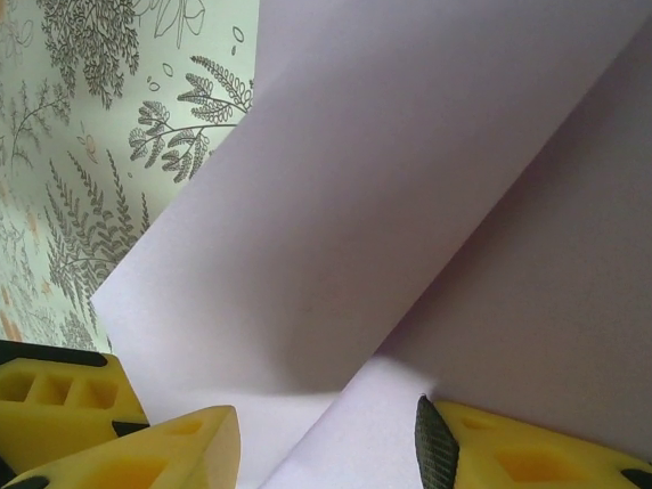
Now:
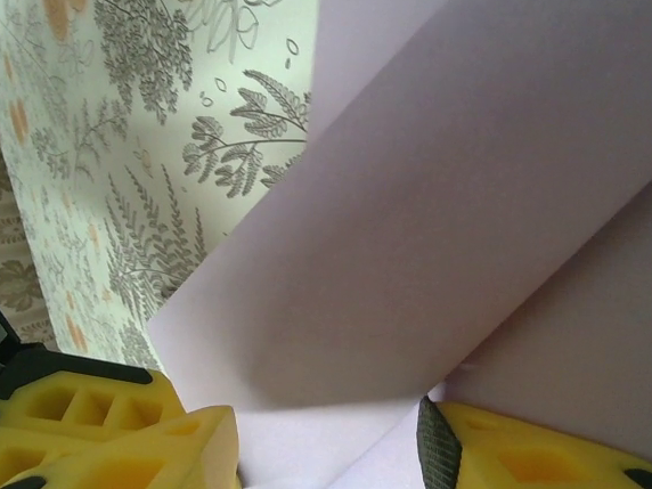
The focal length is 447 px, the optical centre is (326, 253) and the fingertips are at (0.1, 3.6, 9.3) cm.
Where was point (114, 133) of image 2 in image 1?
[56, 118]
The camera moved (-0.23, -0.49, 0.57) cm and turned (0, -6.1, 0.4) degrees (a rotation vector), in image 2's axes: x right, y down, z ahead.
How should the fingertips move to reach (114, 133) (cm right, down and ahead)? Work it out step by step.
In image 1: (56, 118)
Lens distortion: small
With the camera's turn undone = (56, 118) rotated by (0, 6.1, -0.4) degrees = (116, 127)
Shift in y = 127 - 133 = -6 px, too small to triangulate
Depth by eye ≈ 20.6 cm
Right of the camera = (x - centre x) · depth / focal length = (114 - 326) · 20.6 / 447 = -9.8 cm
Down from the camera = (y - centre y) · depth / focal length = (133 - 253) · 20.6 / 447 = -5.5 cm
Offset = (right, down, depth) - fingertips = (-9.8, -5.5, 20.6) - (0.1, 3.6, 9.3) = (-9.9, -9.1, 11.3) cm
Is that point where the fingertips would close? no
